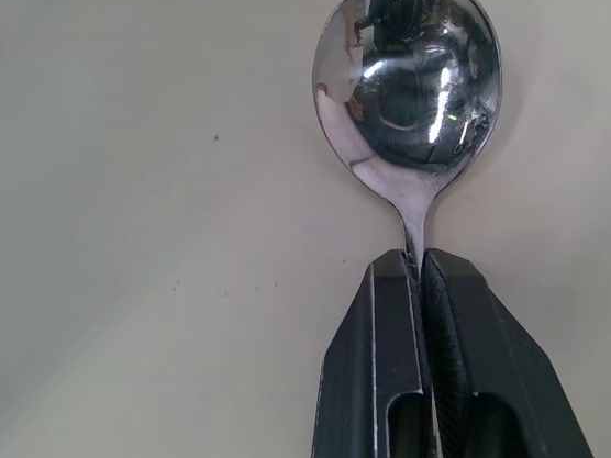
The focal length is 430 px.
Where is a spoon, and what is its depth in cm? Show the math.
Pixel: (407, 69)
Endpoints: (314, 71), (478, 153)
Size in pixels = sqrt((478 - 314)^2 + (153 - 71)^2) = 183 px
Physical size: about 4.3 cm
Depth = focal length * physical size / size in pixels = 430 * 4.3 / 183 = 10.1 cm
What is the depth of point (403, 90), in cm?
9.8
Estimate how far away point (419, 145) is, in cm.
9.8
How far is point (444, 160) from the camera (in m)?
0.097
